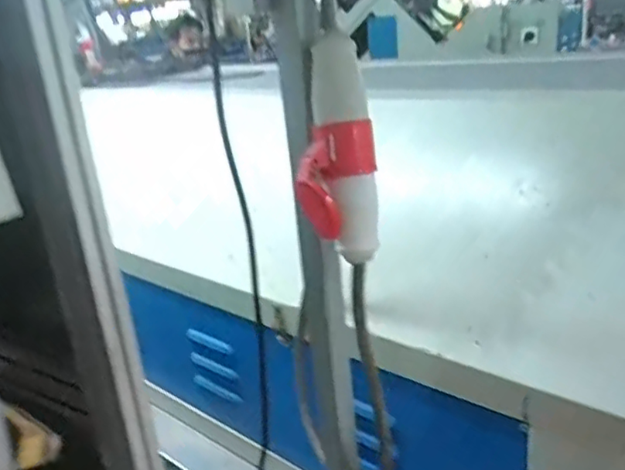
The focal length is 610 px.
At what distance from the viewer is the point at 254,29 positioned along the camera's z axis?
0.59m

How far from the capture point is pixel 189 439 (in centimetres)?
115.0

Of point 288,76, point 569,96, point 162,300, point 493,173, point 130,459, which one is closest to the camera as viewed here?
point 288,76

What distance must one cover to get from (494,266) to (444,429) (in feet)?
0.68

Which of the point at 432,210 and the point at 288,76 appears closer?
the point at 288,76

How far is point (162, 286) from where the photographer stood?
3.539 ft

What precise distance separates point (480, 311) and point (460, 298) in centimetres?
2.7

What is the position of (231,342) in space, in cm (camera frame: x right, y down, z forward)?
(-13.2, 17.6, 100.2)

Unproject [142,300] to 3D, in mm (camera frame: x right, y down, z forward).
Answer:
(-320, 124, 1154)

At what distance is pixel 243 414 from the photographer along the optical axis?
1040mm

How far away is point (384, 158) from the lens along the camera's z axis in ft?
3.75

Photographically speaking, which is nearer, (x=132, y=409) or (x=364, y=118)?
(x=364, y=118)

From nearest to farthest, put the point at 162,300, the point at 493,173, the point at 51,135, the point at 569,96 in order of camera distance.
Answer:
the point at 51,135 → the point at 569,96 → the point at 493,173 → the point at 162,300

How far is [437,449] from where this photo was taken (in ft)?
2.50

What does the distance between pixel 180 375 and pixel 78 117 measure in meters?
0.75

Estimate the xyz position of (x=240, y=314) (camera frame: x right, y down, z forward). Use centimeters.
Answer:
(-11.2, 12.3, 94.9)

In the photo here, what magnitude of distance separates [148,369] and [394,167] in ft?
2.09

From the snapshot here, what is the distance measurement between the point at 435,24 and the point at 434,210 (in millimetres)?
1762

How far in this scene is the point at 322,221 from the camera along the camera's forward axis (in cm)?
54.8

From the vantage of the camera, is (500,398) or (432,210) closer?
(500,398)

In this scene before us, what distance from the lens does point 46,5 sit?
0.47m

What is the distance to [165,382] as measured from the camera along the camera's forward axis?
1.22 m

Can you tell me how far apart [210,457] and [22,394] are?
47.2cm
